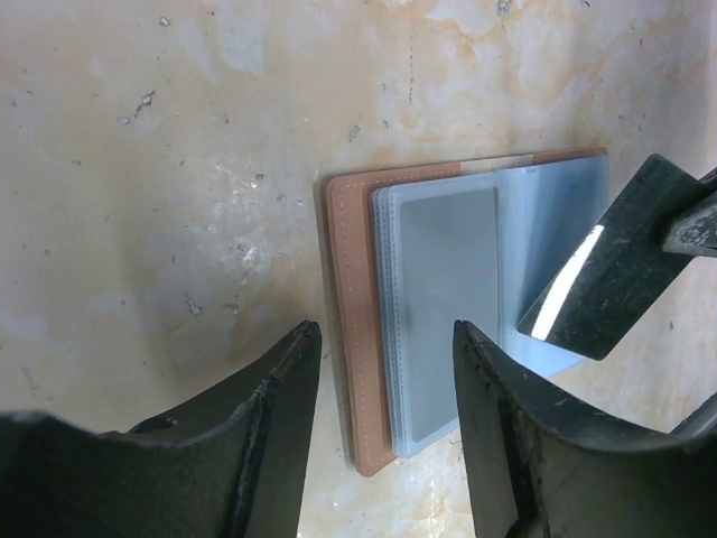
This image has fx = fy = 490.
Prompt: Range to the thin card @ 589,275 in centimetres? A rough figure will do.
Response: It's 19 cm away.

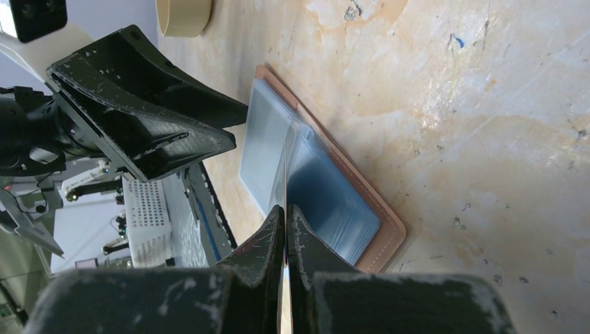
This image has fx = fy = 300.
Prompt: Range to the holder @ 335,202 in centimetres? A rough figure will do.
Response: It's 15 cm away.

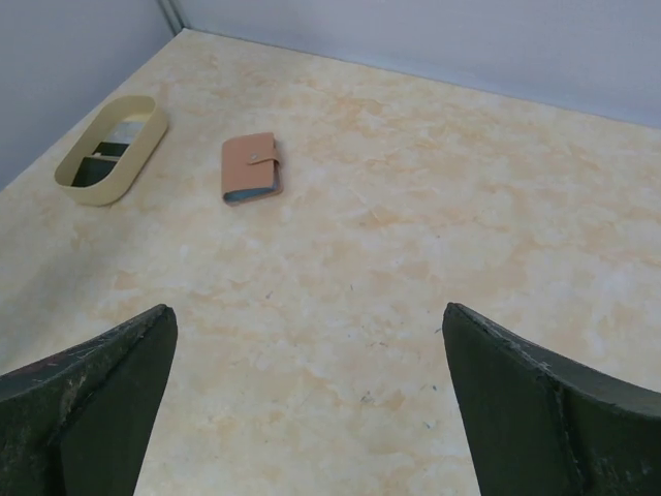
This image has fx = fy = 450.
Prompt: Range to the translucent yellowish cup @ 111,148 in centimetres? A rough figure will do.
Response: It's 67 cm away.

